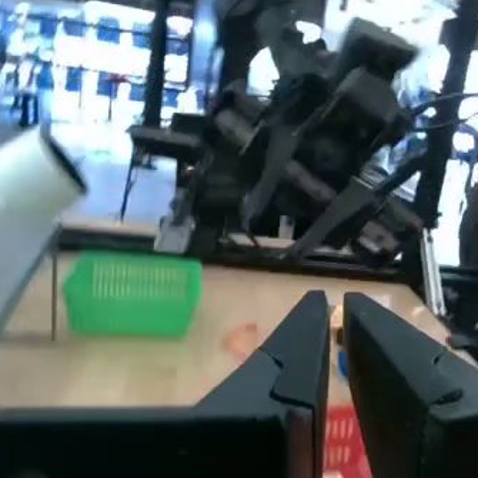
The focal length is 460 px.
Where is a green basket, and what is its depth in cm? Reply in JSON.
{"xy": [143, 307], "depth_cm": 51.3}
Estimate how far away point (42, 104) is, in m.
4.38
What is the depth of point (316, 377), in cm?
6.6
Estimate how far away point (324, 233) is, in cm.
32.0
